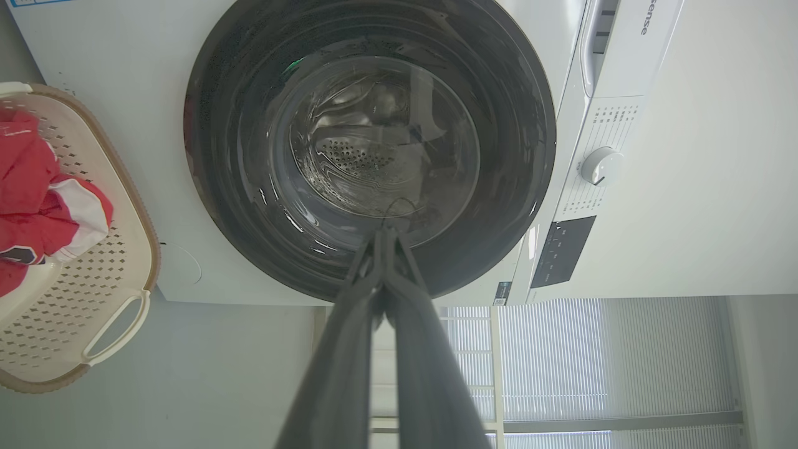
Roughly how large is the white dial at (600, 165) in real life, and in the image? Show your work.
True size ~ 5.7 cm
Opposite edges: (592, 183), (610, 147)
Size in pixels = sqrt((610 - 592)**2 + (183 - 147)**2) = 40 px
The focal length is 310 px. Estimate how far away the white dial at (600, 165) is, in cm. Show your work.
Depth = focal length * true size / size in pixels = 310 * 5.7 / 40 = 44.2 cm
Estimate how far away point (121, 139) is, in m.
0.43
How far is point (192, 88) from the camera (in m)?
0.36
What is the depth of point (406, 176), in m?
0.49
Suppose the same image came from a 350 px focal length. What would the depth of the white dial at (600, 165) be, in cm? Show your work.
Depth = focal length * true size / size in pixels = 350 * 5.7 / 40 = 49.9 cm
